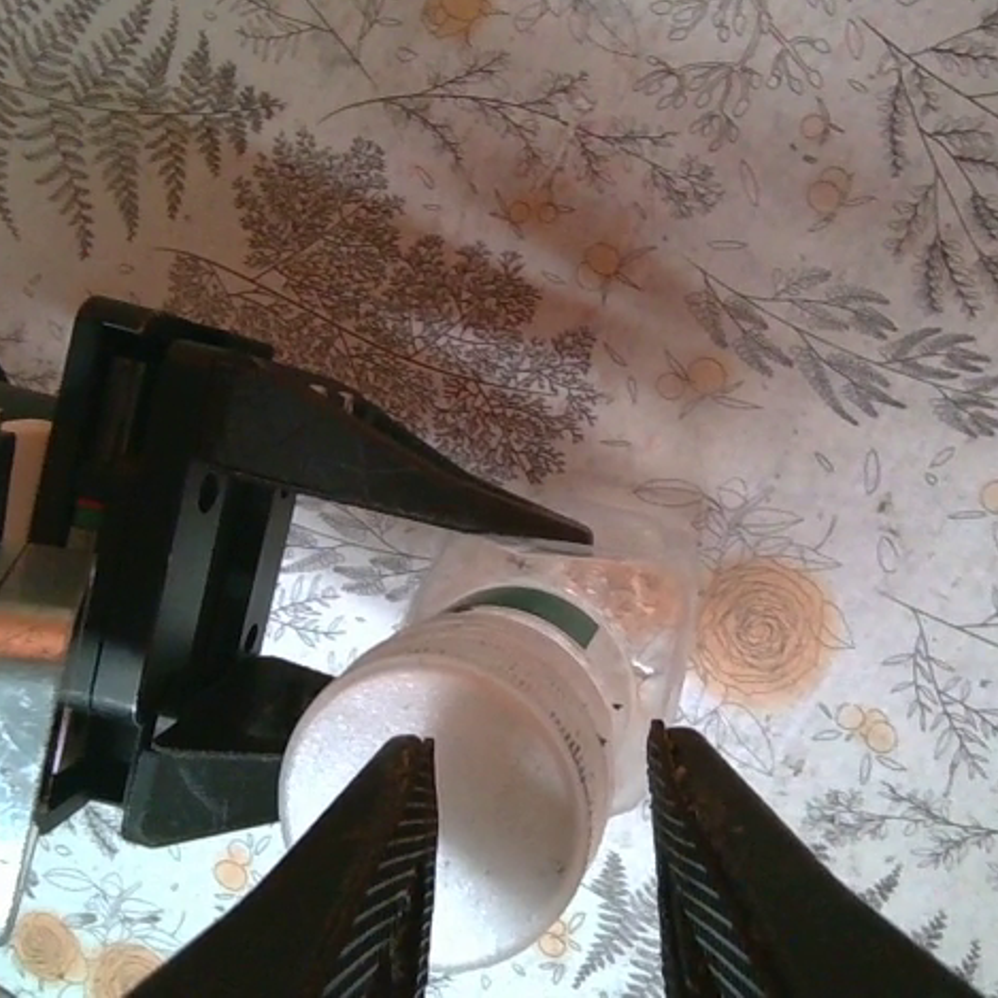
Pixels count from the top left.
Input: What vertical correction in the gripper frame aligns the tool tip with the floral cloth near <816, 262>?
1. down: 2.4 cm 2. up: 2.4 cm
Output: 2
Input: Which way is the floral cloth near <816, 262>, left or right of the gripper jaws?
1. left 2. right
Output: 2
